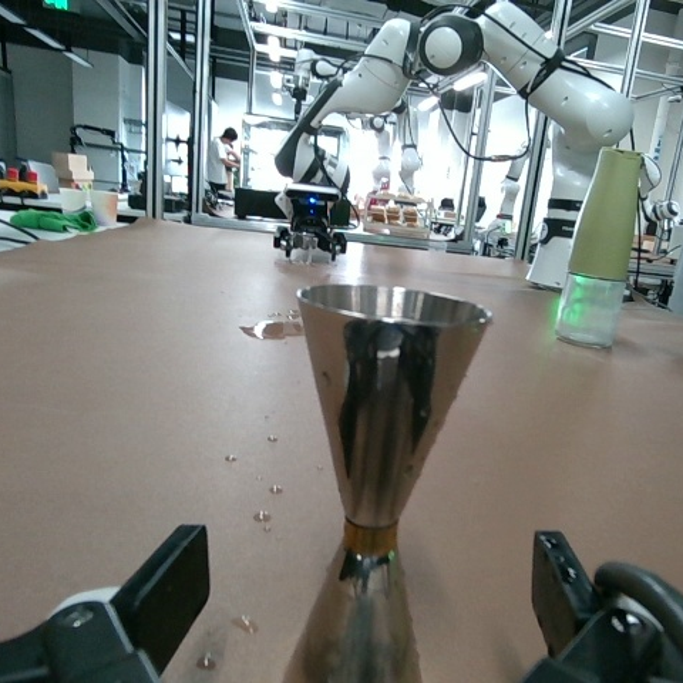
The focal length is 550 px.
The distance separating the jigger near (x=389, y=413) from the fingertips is 0.058 meters.
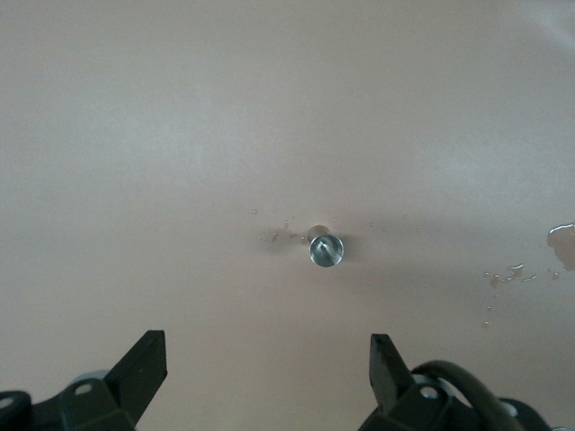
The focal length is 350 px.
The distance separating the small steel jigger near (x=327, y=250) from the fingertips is 0.336 meters.
